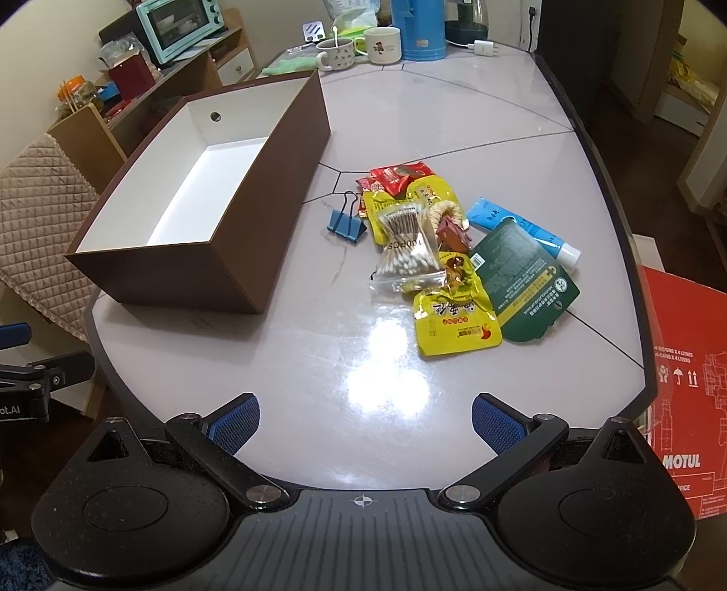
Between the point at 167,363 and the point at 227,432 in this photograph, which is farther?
the point at 167,363

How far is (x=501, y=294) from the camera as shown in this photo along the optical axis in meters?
0.31

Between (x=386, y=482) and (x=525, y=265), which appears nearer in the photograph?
(x=386, y=482)

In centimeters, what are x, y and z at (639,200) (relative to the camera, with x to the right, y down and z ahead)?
(145.4, -60.1, 126.8)

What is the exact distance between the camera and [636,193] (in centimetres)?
129.2

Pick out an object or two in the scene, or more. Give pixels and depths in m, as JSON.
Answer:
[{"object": "brown box", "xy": [196, 255], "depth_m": 0.253}]

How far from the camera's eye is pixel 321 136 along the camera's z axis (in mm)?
453

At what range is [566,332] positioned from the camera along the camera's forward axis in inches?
11.74

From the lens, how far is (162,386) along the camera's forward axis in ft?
1.05

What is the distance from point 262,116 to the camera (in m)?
0.47

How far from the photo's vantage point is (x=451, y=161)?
430mm

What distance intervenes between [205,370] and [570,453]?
1.092 ft

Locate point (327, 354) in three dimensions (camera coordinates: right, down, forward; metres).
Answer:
(-0.033, 0.037, 0.318)

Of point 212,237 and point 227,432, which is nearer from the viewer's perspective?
point 227,432

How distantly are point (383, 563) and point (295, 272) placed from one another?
1.134ft

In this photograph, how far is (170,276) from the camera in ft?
0.95

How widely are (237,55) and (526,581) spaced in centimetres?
168.9

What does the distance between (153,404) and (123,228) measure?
0.25m
